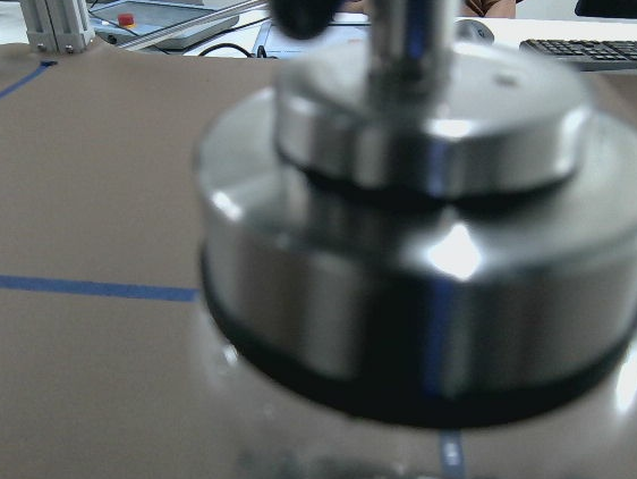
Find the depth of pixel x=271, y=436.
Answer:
The photo places pixel x=271, y=436 at a depth of 8.6 inches.
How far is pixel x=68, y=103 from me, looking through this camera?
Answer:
Seen from the camera, pixel x=68, y=103 lies at a depth of 19.4 inches.
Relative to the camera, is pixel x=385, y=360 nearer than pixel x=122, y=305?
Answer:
Yes
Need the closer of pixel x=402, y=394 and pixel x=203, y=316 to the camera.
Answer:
In the comparison between pixel x=402, y=394 and pixel x=203, y=316, the closer to the camera is pixel x=402, y=394.
